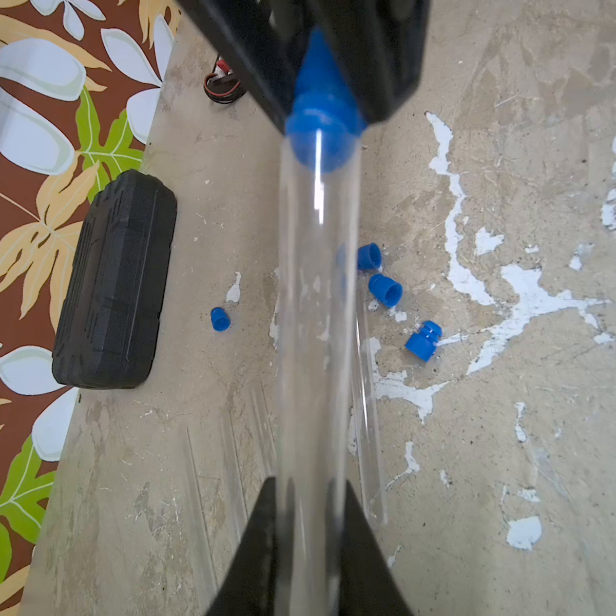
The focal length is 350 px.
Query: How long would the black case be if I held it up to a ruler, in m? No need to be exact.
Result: 0.24 meters
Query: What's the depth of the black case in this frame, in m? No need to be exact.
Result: 0.37 meters
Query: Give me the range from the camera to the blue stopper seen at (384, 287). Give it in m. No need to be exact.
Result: 0.22 meters
